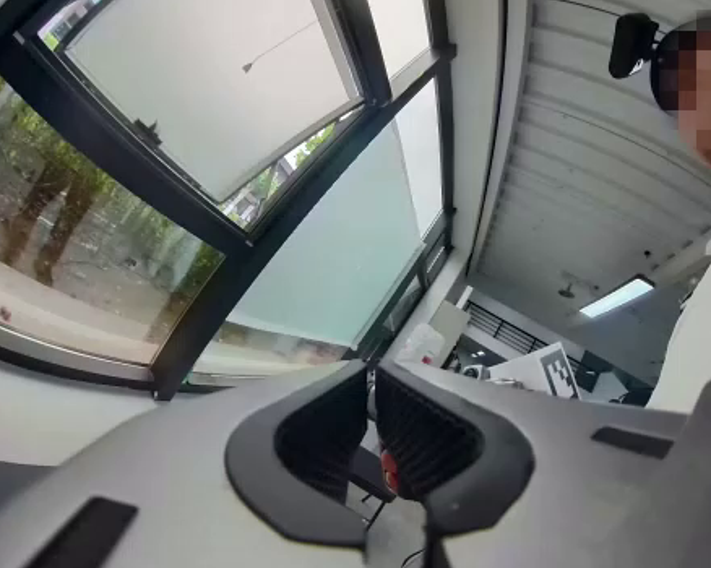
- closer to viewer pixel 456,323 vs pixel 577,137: Pixel 577,137.
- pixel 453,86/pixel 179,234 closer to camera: Pixel 179,234.
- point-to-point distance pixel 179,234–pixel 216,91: 20.2 inches.
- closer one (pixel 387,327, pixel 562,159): Pixel 562,159.
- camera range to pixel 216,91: 24.1 inches.
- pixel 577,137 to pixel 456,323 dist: 95.5 inches.
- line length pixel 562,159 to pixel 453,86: 41.5 inches.
